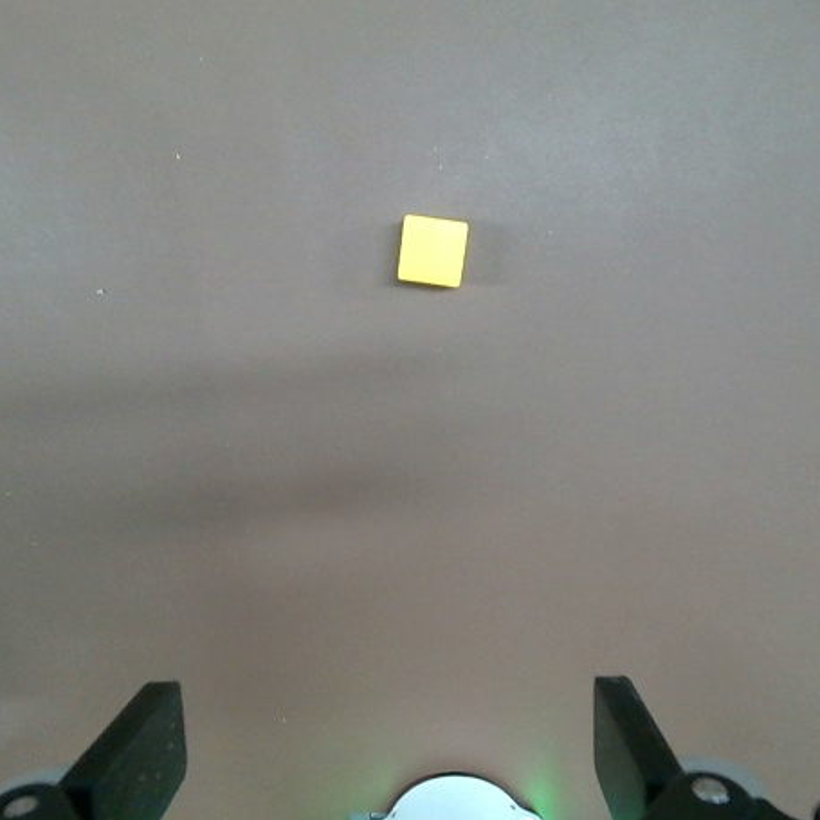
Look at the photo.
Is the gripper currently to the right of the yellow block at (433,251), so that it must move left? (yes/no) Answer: no
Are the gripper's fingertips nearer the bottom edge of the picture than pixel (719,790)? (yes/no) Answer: no
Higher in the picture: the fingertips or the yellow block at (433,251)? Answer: the yellow block at (433,251)
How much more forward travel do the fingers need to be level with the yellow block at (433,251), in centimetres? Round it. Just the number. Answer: 42
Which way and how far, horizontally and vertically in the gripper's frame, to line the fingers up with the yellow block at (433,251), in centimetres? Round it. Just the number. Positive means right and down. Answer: [1, -16]
